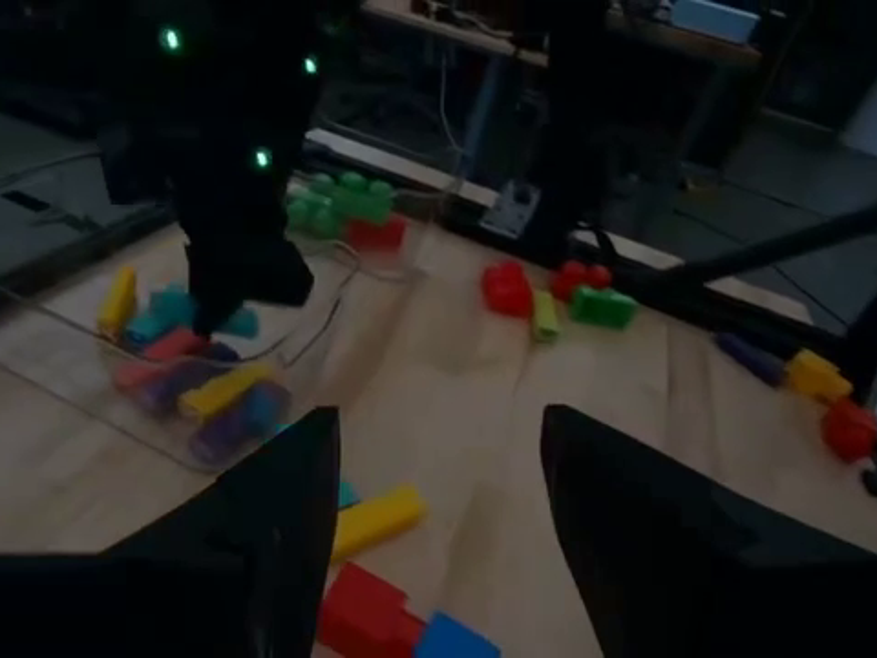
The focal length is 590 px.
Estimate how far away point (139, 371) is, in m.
0.414
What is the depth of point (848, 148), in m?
4.562
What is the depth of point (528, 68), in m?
2.711
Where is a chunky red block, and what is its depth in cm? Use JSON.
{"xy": [850, 428], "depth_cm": 54.5}
